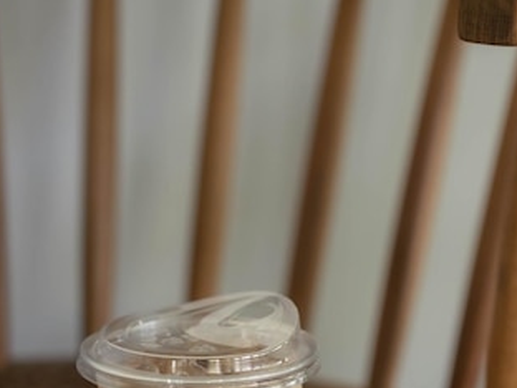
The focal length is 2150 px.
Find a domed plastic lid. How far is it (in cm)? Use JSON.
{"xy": [204, 347], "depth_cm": 84.0}
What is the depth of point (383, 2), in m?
1.313
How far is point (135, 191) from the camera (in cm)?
135.1
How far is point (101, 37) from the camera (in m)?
1.200
